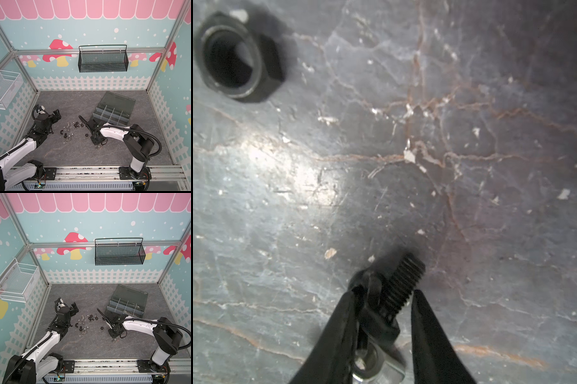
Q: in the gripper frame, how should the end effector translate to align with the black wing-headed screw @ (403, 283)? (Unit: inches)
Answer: Right 0.3 inches; up 0.4 inches.
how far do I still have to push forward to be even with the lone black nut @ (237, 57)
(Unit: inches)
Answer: Roughly 0.7 inches.
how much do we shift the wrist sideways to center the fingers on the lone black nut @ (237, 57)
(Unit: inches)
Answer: Left 1.9 inches.
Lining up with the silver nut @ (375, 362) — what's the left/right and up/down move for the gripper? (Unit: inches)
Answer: Left 0.2 inches; down 1.3 inches.
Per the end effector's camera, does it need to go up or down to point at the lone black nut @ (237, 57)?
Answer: Up.
